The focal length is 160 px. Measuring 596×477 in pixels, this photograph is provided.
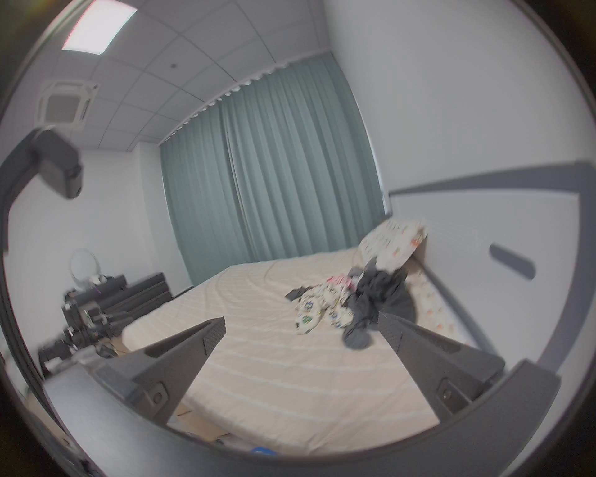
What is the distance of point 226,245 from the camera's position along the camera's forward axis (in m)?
2.255

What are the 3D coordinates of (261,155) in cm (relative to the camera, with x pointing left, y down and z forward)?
(44.5, -103.8, 185.0)

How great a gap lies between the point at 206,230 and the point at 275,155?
60.34 inches

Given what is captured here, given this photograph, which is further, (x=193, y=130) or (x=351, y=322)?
(x=193, y=130)

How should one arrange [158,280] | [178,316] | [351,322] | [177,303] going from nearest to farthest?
1. [351,322]
2. [178,316]
3. [177,303]
4. [158,280]

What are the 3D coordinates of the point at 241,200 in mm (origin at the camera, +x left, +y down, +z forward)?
(740, -509, 2039)

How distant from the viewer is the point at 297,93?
155.7 centimetres

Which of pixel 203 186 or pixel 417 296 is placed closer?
pixel 417 296

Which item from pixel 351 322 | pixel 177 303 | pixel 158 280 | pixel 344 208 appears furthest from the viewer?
pixel 158 280

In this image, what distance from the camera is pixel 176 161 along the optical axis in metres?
2.227

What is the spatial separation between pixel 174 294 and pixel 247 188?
223.1cm

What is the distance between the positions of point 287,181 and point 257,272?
1.086 m

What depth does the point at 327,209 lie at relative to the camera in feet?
5.870

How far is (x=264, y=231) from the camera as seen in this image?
2.046m

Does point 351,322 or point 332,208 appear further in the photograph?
point 332,208

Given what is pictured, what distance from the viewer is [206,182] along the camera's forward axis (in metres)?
2.125

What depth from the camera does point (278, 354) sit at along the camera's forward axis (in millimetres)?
492

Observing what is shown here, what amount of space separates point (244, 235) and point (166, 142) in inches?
99.00

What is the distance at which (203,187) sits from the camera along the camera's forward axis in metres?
2.159

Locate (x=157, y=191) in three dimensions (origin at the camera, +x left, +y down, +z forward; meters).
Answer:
(2.527, -0.851, 2.270)

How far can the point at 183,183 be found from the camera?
225.9 centimetres

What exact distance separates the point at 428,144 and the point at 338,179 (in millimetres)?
1251

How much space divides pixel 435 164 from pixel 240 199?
81.16 inches
